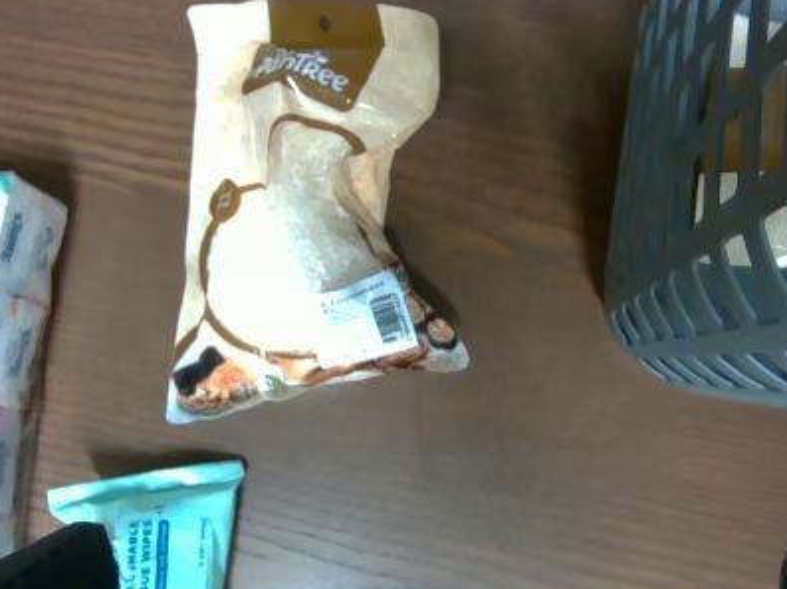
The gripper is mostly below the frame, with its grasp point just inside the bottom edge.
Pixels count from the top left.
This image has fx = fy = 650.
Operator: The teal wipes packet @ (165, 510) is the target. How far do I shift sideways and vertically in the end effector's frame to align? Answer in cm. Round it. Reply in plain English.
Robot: You'd move 12 centimetres left and 13 centimetres down.
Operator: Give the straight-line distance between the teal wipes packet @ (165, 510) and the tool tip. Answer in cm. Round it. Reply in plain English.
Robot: 24 centimetres from the fingertips.
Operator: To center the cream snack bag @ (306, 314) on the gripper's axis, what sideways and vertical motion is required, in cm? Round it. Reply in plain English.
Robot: Move the gripper 6 centimetres left and 6 centimetres down.
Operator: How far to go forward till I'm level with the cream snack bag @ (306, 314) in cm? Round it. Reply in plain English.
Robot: Something like 22 centimetres.
